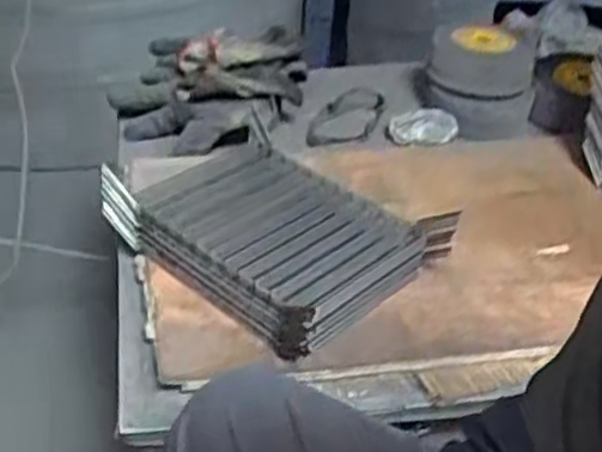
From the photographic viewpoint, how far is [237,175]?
890mm

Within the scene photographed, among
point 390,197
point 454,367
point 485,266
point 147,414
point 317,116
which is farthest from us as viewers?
point 317,116

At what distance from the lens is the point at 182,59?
109.3 centimetres

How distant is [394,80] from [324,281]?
0.555m

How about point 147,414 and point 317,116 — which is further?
point 317,116

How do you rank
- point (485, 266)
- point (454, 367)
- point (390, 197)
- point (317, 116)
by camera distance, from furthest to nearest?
1. point (317, 116)
2. point (390, 197)
3. point (485, 266)
4. point (454, 367)

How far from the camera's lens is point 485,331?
2.705ft

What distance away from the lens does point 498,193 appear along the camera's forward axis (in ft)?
3.448

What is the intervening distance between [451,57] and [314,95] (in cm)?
20.4

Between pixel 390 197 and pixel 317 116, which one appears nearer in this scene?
pixel 390 197

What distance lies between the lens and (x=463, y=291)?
869 mm

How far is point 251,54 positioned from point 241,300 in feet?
1.446

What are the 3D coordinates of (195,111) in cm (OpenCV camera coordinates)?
(-13.5, -14.6, 105.9)

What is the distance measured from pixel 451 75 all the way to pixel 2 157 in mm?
1006

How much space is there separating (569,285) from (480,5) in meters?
1.310

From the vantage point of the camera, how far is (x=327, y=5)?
89.28 inches

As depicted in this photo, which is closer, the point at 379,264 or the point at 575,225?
the point at 379,264

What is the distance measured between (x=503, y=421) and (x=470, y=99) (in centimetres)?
78.5

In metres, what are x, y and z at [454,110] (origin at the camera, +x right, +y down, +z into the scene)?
(0.212, -0.160, 1.156)

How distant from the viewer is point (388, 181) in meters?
1.032

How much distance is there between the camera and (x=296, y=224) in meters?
0.848

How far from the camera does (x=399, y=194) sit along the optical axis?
1019 mm

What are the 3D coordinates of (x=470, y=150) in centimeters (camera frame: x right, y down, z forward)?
(22.8, -10.2, 112.0)
